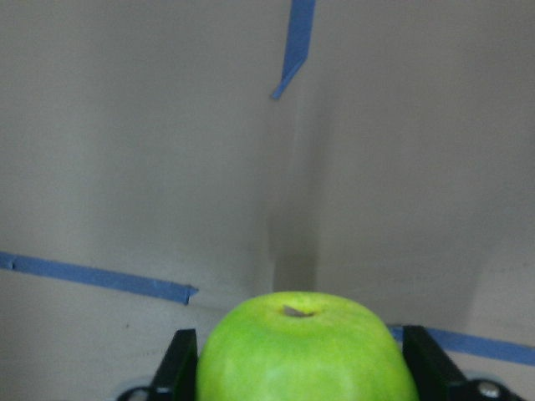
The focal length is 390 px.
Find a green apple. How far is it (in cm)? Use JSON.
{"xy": [292, 346], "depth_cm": 13.1}
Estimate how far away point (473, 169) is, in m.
0.164
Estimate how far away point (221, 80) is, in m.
0.173
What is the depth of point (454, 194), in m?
0.167
